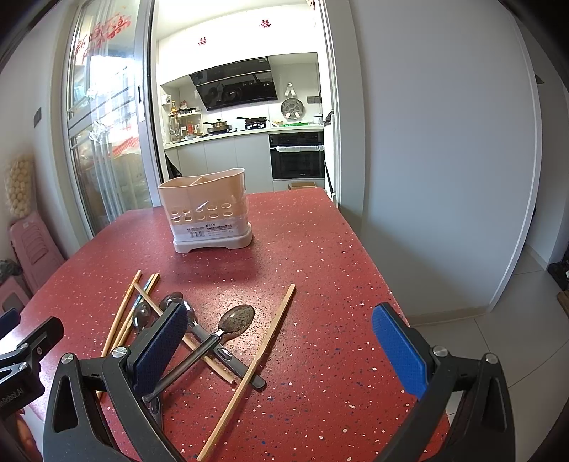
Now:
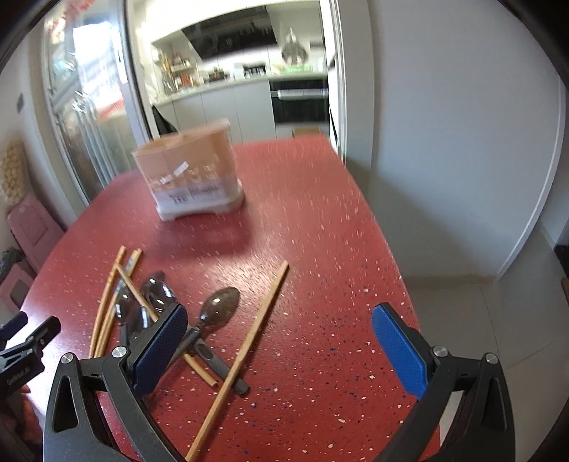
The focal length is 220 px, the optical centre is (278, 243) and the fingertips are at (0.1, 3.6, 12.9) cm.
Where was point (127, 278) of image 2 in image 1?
[145, 294]
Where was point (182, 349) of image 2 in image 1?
[201, 352]
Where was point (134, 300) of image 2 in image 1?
[152, 313]
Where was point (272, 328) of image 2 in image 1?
[284, 335]
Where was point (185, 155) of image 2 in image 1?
[206, 193]
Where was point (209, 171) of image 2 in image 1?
[226, 210]
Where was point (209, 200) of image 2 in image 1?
[223, 236]
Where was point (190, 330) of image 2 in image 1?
[210, 336]
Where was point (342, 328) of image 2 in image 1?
[344, 333]
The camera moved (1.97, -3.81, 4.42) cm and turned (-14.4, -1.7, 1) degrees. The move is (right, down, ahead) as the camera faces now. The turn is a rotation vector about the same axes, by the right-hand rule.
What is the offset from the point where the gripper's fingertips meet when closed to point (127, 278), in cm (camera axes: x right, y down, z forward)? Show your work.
Same point in image 1: (145, 294)
Lens distortion: too large to triangulate
Estimated depth: about 23.7 cm
Right of the camera: about -20.0 cm
Down from the camera: about 4.6 cm
Offset = (right, down, depth) - fingertips = (-20.0, 4.6, 23.7) - (0.1, 3.6, 12.9) = (-20.1, 1.0, 10.8) cm
Would the fingertips close on that exact spot? no
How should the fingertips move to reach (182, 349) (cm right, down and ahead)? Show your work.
Same point in image 1: (201, 352)
Lens distortion: large, but it has little effect on this depth
With the camera's turn undone = (201, 352) rotated by (14.4, 1.7, -1) degrees = (216, 290)
Shift in y = 290 - 349 = -59 px
Pixels from centre = 290 - 243 = 47 px
Depth = (focal length * move down - pixels from centre * move ahead) / shift = (220 * (-3.81) - 47 * 4.42) / (-59) = (-838.2 - 207.74) / (-59) = -1045.94 / (-59) = 17.7 cm
Right of the camera: about -9.2 cm
Down from the camera: about 10.2 cm
Offset = (right, down, depth) - fingertips = (-9.2, 10.2, 17.7) - (0.1, 3.6, 12.9) = (-9.3, 6.6, 4.8) cm
Would the fingertips close on that exact spot? no
